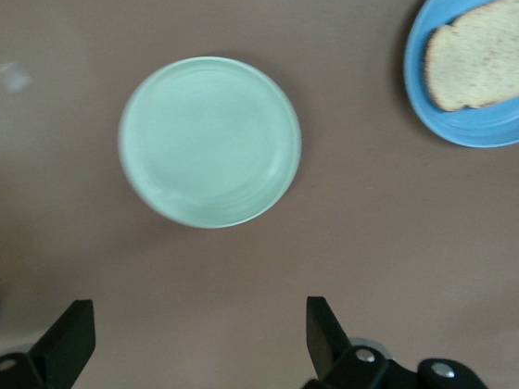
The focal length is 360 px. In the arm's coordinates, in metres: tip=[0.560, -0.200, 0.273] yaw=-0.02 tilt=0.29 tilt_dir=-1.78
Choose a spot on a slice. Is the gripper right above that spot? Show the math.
Slice: pixel (477, 66)
Spot straight below the gripper: (228, 139)
Offset right in the image ≈ 0.257 m
Offset up in the image ≈ 0.081 m
Image right, in the arm's axes = (cos(yaw), sin(yaw)) = (cos(-0.02), sin(-0.02)) = (1.000, -0.020)
Image up, in the arm's axes = (-sin(yaw), cos(yaw)) = (0.020, 1.000)
Move = offset right × image right + offset up × image up = 0.257 × (1.000, -0.020) + 0.081 × (0.020, 1.000) = (0.259, 0.076) m
New position = tip + move = (0.560, -0.200) + (0.259, 0.076) = (0.819, -0.124) m
Distance to move = √(0.259² + 0.076²) = 0.270 m
Lined up (within 0.02 m)? 0.270 ≥ 0.02, so no
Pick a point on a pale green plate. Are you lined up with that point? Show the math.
Pale green plate: pixel (210, 141)
Spot straight below the gripper: (228, 139)
Offset right in the image ≈ -0.021 m
Offset up in the image ≈ -0.001 m
Image right, in the arm's axes = (cos(yaw), sin(yaw)) = (cos(-0.02), sin(-0.02)) = (1.000, -0.020)
Image up, in the arm's axes = (-sin(yaw), cos(yaw)) = (0.020, 1.000)
Move = offset right × image right + offset up × image up = -0.021 × (1.000, -0.020) + (-0.001) × (0.020, 1.000) = (-0.021, -0.001) m
New position = tip + move = (0.560, -0.200) + (-0.021, -0.001) = (0.539, -0.201) m
Distance to move = √((-0.021)² + (-0.001)²) = 0.021 m
Lined up (within 0.02 m)? 0.021 ≥ 0.02, so no
